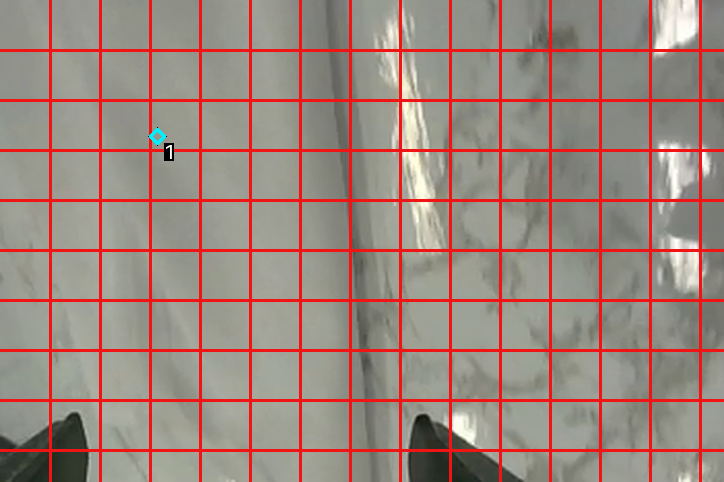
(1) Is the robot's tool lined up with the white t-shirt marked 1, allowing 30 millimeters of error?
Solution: no
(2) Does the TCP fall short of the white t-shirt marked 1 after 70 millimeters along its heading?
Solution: yes
